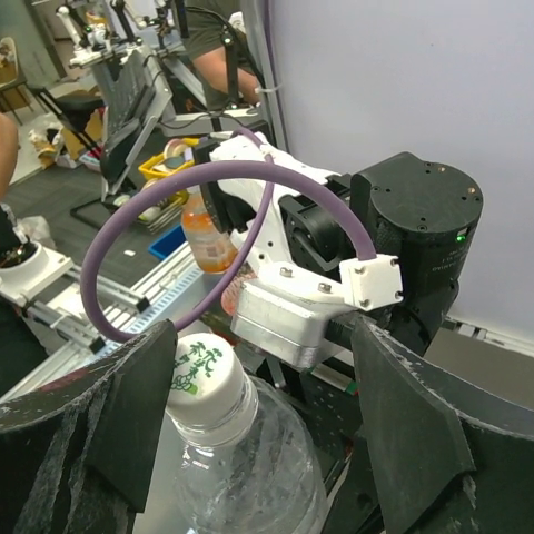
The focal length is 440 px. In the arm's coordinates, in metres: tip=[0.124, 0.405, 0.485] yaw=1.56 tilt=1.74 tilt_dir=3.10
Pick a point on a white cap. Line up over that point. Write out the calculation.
White cap: at (209, 381)
Where the gripper would land: (281, 396)
Error right in the picture ≈ -0.017 m
Error up in the picture ≈ -0.019 m (measured in the arm's xy plane; from this camera angle, the point appears above the landing spot)
Picture right, in the arm's axes = (cos(yaw), sin(yaw)) = (cos(1.56), sin(1.56)) = (0.011, 1.000)
Picture up, in the arm's axes = (-sin(yaw), cos(yaw)) = (-1.000, 0.011)
Move = error right × picture right + error up × picture up = -0.017 × (0.011, 1.000) + (-0.019) × (-1.000, 0.011) = (0.019, -0.017) m
Target = tip + move = (0.124, 0.405) + (0.019, -0.017) = (0.143, 0.388) m
Length of the move = √(0.019² + (-0.017)²) = 0.025 m
Lined up before the move (within 0.02 m)? 0.025 ≥ 0.02, so no
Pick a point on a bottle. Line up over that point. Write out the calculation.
Bottle: at (248, 478)
Where the gripper would land: (281, 396)
Error right in the picture ≈ -0.015 m
Error up in the picture ≈ -0.028 m
Picture right, in the arm's axes = (cos(yaw), sin(yaw)) = (cos(1.56), sin(1.56)) = (0.011, 1.000)
Picture up, in the arm's axes = (-sin(yaw), cos(yaw)) = (-1.000, 0.011)
Move = error right × picture right + error up × picture up = -0.015 × (0.011, 1.000) + (-0.028) × (-1.000, 0.011) = (0.028, -0.015) m
Target = tip + move = (0.124, 0.405) + (0.028, -0.015) = (0.152, 0.390) m
Length of the move = √(0.028² + (-0.015)²) = 0.032 m
Lined up before the move (within 0.02 m)? 0.032 ≥ 0.02, so no
